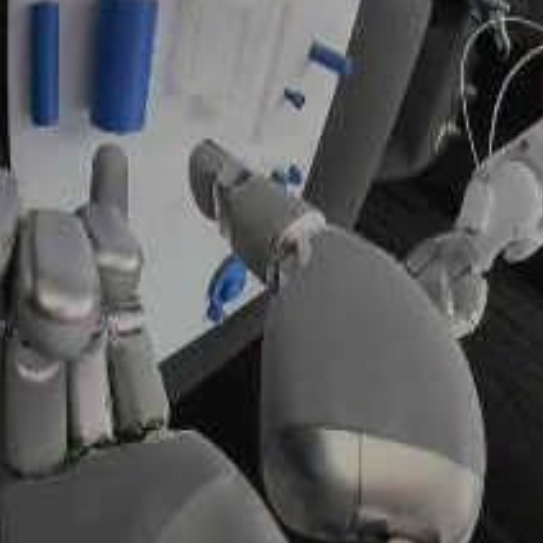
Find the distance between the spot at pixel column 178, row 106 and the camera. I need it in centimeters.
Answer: 22.2 cm
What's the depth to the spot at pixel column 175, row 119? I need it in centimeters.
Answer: 22.6 cm
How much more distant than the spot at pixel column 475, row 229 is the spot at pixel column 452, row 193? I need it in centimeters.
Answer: 256.7 cm
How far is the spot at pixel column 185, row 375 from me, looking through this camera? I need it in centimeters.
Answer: 48.0 cm
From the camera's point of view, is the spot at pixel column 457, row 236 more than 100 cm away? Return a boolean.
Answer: False
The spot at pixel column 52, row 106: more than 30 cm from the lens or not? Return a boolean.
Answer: False
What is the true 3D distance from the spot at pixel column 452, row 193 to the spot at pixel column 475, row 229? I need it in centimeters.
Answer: 296.8 cm
